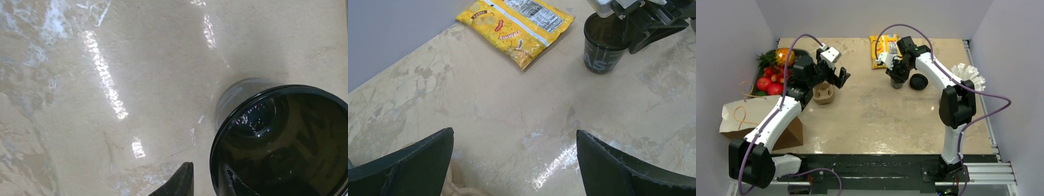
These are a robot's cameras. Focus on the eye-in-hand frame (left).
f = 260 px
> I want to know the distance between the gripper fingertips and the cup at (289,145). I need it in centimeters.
10.0 cm
